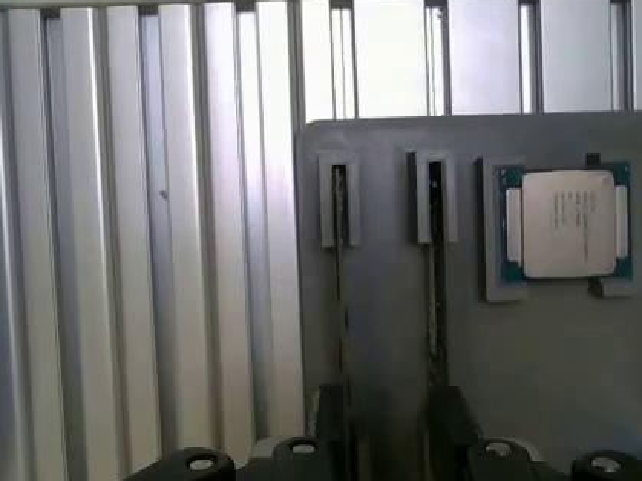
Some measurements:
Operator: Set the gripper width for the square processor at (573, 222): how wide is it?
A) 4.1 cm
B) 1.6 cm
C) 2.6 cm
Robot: A
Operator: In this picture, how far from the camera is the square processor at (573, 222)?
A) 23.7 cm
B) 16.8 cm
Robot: A
